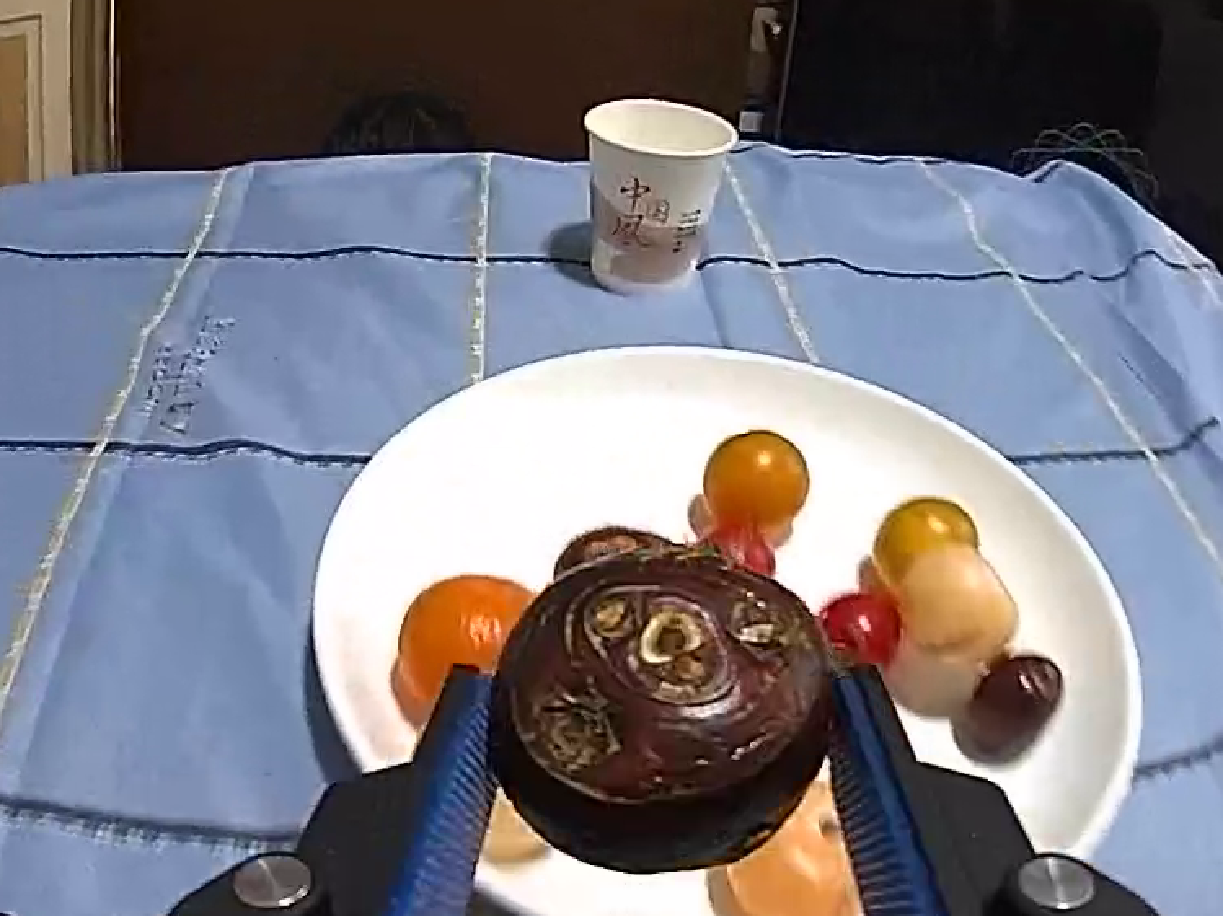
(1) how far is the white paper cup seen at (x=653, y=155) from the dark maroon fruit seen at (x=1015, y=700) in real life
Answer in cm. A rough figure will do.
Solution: Straight line: 29cm.
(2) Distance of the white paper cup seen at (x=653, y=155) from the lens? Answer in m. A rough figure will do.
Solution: Depth: 0.45m.
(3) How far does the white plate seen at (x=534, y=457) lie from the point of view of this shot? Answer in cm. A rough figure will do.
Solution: Somewhere near 36cm.
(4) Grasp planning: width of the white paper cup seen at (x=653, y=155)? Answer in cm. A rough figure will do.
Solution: 6cm or so.
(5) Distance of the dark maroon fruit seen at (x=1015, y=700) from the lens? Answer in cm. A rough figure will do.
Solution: It's 28cm away.
